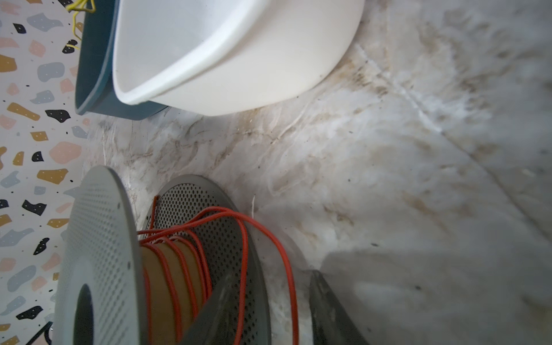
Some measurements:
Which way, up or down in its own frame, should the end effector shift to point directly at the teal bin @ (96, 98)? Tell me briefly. Move the gripper up.
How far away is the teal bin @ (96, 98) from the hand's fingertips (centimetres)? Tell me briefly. The teal bin @ (96, 98) lies roughly 20.2 cm from the fingertips.
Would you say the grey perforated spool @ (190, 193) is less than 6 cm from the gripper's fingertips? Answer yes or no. No.
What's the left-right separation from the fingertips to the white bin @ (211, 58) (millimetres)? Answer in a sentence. I need to move sideways to line up with the white bin @ (211, 58), and the move is 18 mm left.
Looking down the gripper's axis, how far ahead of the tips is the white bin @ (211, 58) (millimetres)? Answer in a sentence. The fingertips would come level with the white bin @ (211, 58) after a forward move of 10 mm.
